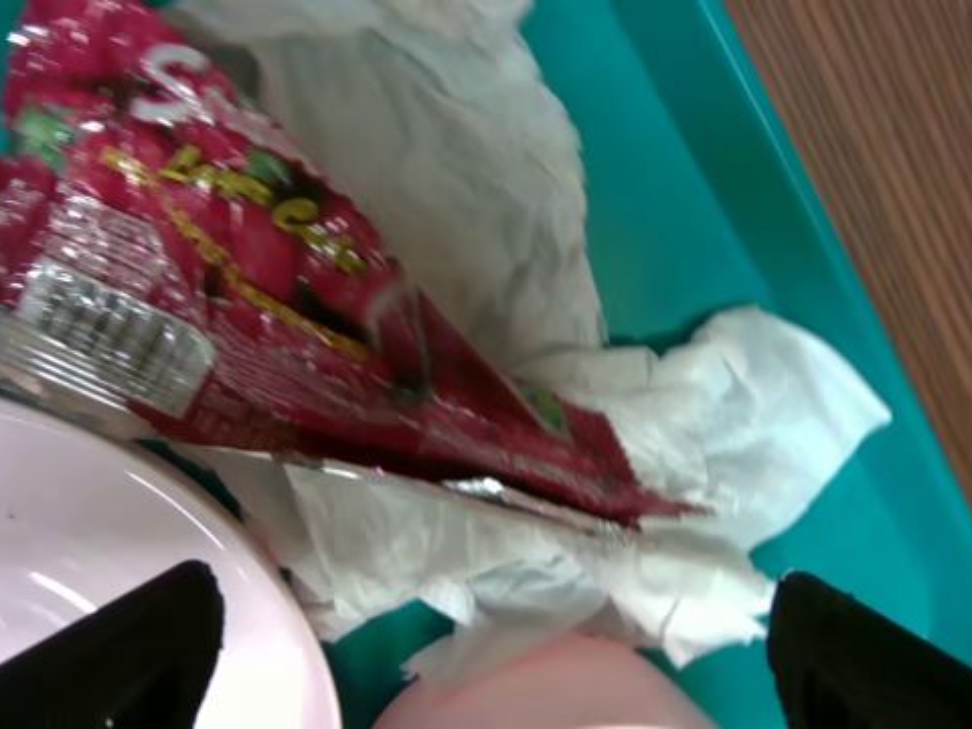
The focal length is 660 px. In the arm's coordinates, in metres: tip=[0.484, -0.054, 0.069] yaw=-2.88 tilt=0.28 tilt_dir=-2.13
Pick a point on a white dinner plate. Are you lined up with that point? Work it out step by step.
White dinner plate: pixel (17, 519)
Spot straight below the gripper: (461, 501)
Error right in the picture ≈ -0.094 m
Error up in the picture ≈ -0.013 m
Picture right, in the arm's axes = (cos(yaw), sin(yaw)) = (cos(-2.88), sin(-2.88)) = (-0.966, -0.259)
Picture up, in the arm's axes = (-sin(yaw), cos(yaw)) = (0.259, -0.966)
Move = error right · picture right + error up · picture up = -0.094 · (-0.966, -0.259) + (-0.013) · (0.259, -0.966) = (0.087, 0.037) m
Target = tip + move = (0.484, -0.054) + (0.087, 0.037) = (0.571, -0.017) m
Distance to move = √(0.087² + 0.037²) = 0.095 m
Lined up (within 0.02 m)? 0.095 ≥ 0.02, so no
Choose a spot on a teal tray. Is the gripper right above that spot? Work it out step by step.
Teal tray: pixel (713, 239)
Spot straight below the gripper: (461, 501)
Error right in the picture ≈ 0.068 m
Error up in the picture ≈ 0.046 m
Picture right, in the arm's axes = (cos(yaw), sin(yaw)) = (cos(-2.88), sin(-2.88)) = (-0.966, -0.259)
Picture up, in the arm's axes = (-sin(yaw), cos(yaw)) = (0.259, -0.966)
Move = error right · picture right + error up · picture up = 0.068 · (-0.966, -0.259) + 0.046 · (0.259, -0.966) = (-0.054, -0.062) m
Target = tip + move = (0.484, -0.054) + (-0.054, -0.062) = (0.430, -0.116) m
Distance to move = √((-0.054)² + (-0.062)²) = 0.082 m
Lined up (within 0.02 m)? 0.082 ≥ 0.02, so no
